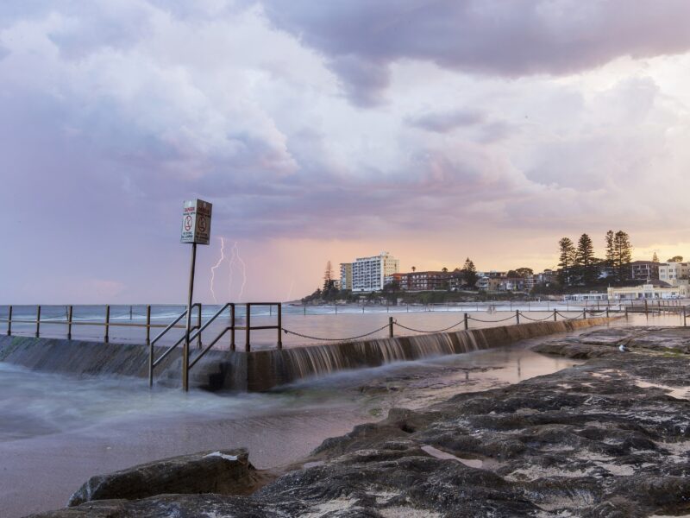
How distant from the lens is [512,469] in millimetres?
4043

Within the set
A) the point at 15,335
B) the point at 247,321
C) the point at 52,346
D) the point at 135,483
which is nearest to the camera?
the point at 135,483

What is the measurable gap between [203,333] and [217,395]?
1253 centimetres

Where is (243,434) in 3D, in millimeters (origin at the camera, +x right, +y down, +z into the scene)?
(-1372, 2376, 6641)

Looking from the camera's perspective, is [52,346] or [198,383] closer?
[198,383]

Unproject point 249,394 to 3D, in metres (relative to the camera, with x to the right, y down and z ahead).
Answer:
(-1.81, 2.57, 9.30)

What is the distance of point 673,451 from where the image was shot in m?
4.46

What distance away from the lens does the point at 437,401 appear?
326 inches

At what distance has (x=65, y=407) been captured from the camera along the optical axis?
8.77m

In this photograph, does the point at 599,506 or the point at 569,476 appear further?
the point at 569,476

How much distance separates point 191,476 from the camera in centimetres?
396

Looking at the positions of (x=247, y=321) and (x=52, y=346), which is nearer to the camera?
(x=247, y=321)

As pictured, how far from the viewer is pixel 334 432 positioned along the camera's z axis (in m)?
6.60

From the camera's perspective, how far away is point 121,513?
2.95 m

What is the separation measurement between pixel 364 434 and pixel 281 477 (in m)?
1.55

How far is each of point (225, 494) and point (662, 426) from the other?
14.7ft

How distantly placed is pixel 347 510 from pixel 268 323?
106 feet

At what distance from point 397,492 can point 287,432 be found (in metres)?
3.45

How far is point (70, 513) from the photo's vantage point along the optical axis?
2.83 meters

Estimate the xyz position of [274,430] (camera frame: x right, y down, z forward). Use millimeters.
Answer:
(-980, 2386, 6836)

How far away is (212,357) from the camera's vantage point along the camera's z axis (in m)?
10.1

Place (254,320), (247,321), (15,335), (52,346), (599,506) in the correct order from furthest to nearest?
(254,320)
(15,335)
(52,346)
(247,321)
(599,506)

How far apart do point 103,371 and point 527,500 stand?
1136 cm
